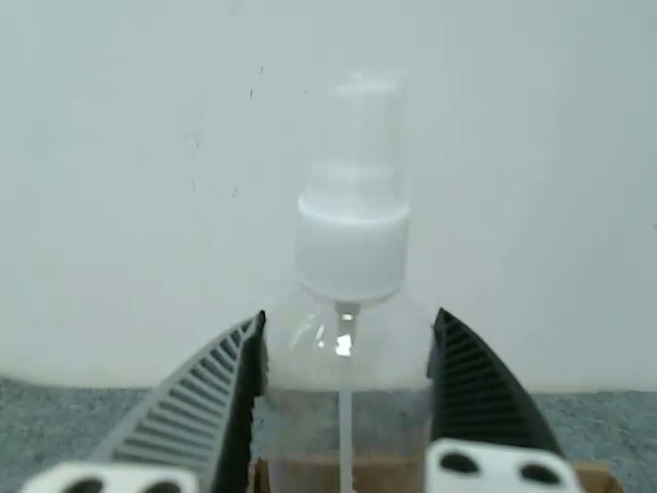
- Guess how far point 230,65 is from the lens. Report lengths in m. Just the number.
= 0.278
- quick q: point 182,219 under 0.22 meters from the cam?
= No.
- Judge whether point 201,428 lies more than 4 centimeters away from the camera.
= Yes.
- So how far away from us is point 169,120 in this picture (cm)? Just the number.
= 29.0
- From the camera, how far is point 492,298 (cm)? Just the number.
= 37.6
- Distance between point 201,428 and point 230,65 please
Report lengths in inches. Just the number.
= 9.6
